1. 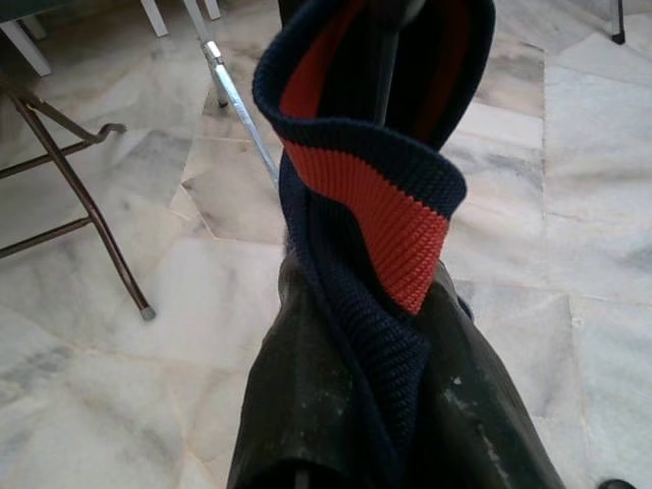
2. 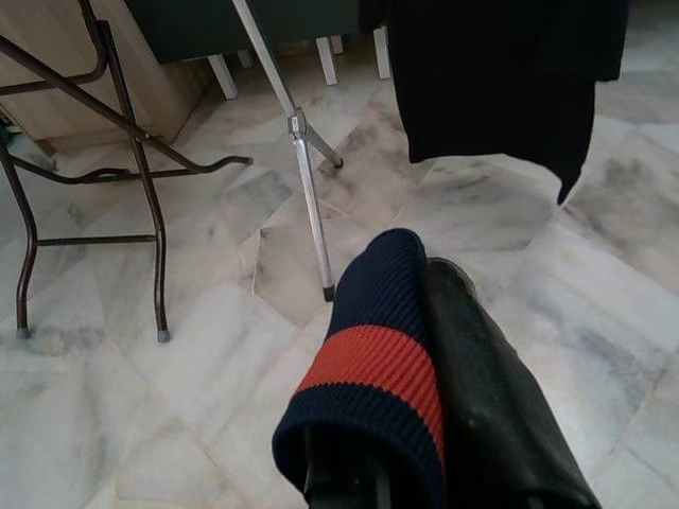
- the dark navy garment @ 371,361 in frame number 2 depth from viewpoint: 6.1 centimetres
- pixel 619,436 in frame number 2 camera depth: 64.9 centimetres
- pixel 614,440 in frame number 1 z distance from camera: 66.0 centimetres
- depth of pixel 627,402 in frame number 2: 67.4 centimetres
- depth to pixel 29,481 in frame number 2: 81.0 centimetres
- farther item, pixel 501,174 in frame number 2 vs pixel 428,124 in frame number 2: pixel 501,174 in frame number 2
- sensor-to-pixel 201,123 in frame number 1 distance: 112.7 centimetres
